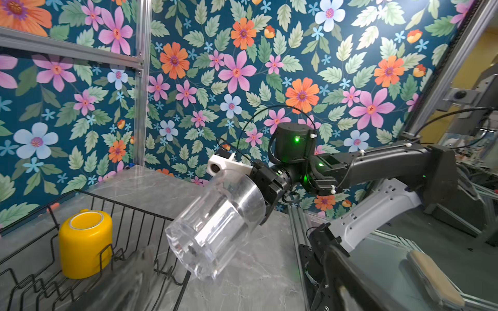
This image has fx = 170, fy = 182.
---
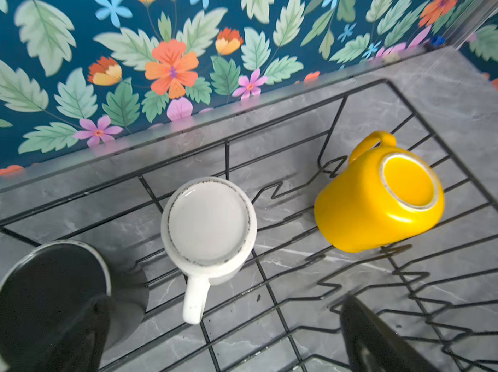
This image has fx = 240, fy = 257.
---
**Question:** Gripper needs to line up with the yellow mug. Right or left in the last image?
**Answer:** Right

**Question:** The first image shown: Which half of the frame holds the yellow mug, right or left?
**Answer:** Left

